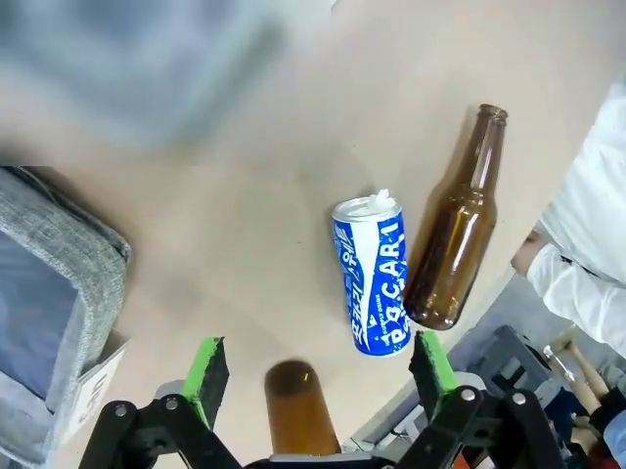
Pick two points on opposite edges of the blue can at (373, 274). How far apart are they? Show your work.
Actual size ~ 5.0 cm
Edges: (344, 278), (406, 270)
Size in the image = sqrt((406 - 344)**2 + (278 - 270)**2) = 63 px
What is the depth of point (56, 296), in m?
0.250
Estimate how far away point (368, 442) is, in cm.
171.8
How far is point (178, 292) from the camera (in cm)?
28.0
